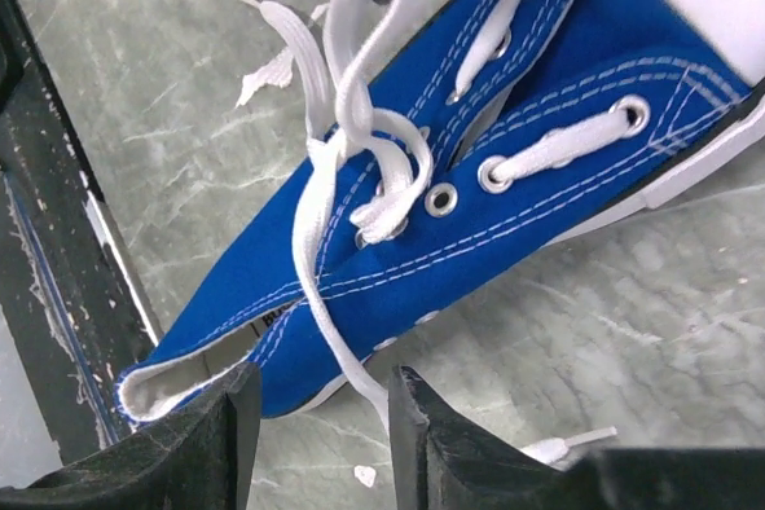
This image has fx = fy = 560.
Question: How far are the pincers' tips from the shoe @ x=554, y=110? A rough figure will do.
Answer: about 4 inches

